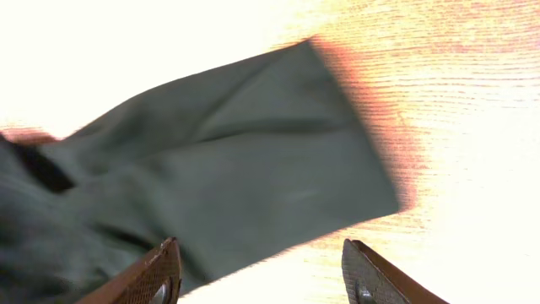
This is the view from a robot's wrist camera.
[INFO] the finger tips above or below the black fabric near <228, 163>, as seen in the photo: below
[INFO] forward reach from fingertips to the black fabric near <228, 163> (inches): 5
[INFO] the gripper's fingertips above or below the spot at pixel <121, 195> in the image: below
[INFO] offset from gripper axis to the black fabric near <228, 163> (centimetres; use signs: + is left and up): [+3, -3]
